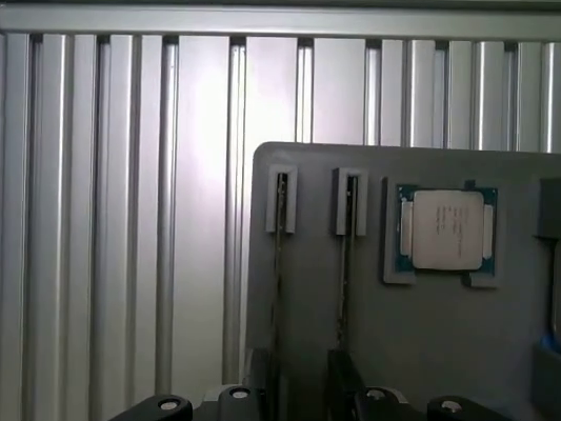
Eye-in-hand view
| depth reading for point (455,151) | 0.236 m |
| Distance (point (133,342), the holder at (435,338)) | 0.174 m |
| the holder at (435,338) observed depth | 0.236 m |
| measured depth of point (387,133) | 0.242 m |
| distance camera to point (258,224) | 0.235 m |
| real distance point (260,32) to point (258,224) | 0.113 m |
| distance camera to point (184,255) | 0.241 m |
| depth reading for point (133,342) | 0.241 m |
